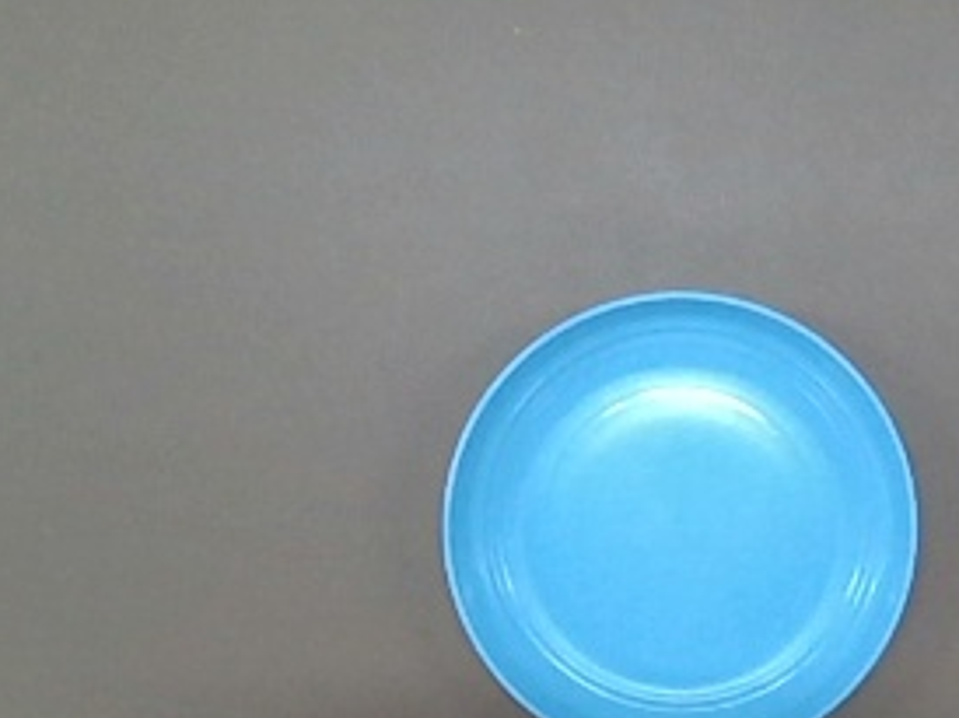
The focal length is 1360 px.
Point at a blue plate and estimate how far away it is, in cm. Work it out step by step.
Position in the image: (677, 520)
Endpoints: (446, 527), (915, 527)
Apparent span = 915 - 446 = 469 px
Real span ≈ 19.5 cm
Distance from the camera = focal length * real span / apparent span = 1360 * 19.5 / 469 = 56.5 cm
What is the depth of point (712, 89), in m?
0.570
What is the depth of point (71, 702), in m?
0.604
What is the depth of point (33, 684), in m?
0.604
